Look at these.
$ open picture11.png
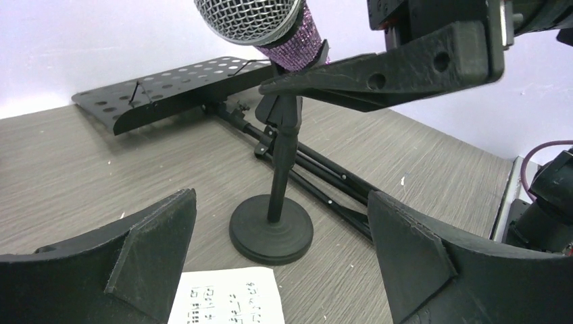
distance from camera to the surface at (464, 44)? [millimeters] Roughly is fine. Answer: 102 mm
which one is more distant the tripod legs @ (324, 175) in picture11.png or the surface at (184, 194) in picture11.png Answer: the tripod legs @ (324, 175) in picture11.png
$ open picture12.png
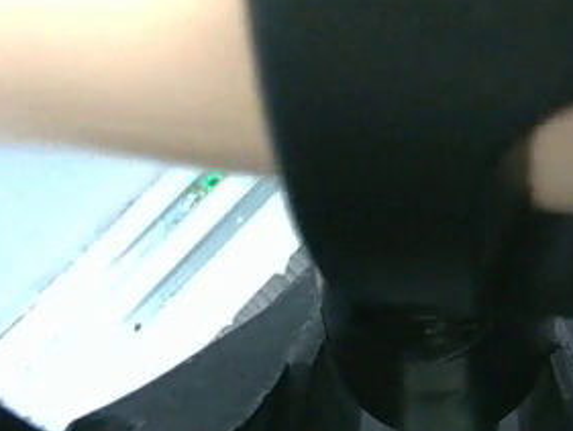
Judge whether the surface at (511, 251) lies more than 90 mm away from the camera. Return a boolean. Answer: false
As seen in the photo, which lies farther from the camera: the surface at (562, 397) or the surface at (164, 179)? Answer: the surface at (164, 179)
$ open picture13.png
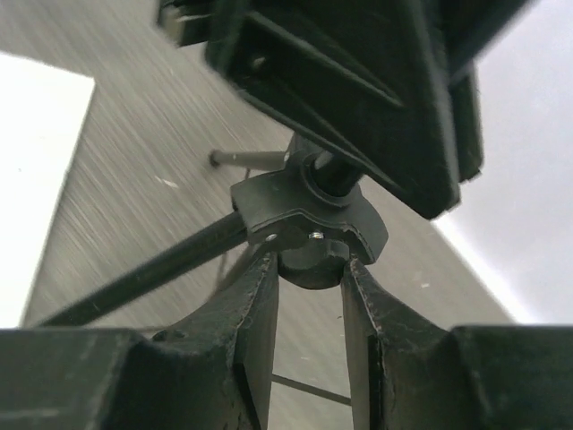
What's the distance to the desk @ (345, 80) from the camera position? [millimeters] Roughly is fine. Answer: 108 mm
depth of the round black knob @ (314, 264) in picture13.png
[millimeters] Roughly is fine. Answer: 137 mm
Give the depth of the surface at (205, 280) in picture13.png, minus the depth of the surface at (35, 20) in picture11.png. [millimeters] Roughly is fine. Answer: -89 mm
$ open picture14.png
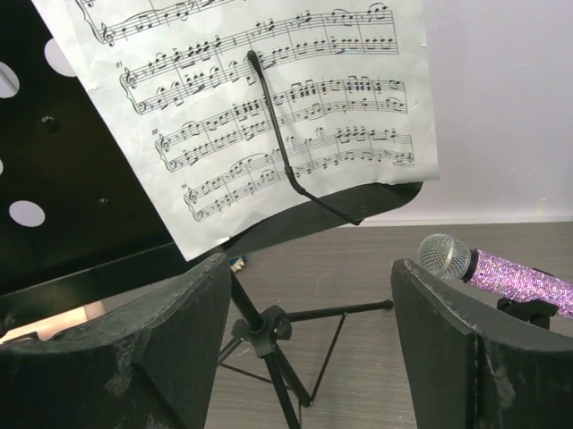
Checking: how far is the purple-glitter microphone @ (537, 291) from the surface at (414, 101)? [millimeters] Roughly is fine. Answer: 293 mm
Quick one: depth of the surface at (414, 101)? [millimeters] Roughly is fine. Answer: 227 mm
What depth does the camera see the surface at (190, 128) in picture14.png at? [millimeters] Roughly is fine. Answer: 258 mm
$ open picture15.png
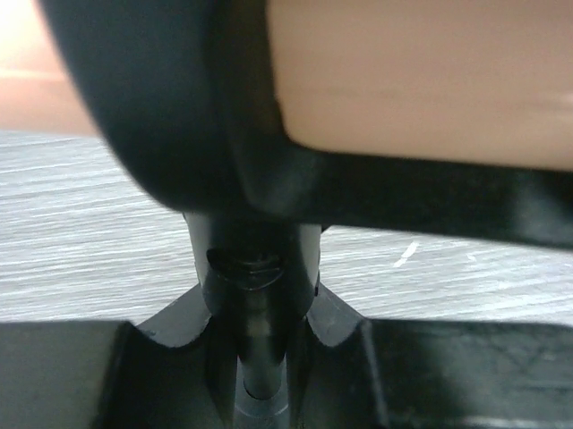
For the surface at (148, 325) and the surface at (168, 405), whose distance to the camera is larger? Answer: the surface at (148, 325)
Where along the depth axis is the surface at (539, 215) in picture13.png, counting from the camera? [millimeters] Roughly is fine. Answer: 500 mm
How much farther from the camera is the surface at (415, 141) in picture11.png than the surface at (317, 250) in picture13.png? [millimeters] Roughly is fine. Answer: 508 mm
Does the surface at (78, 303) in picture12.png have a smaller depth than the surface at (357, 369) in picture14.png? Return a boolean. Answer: true
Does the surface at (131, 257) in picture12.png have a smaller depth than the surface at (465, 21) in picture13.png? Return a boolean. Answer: false
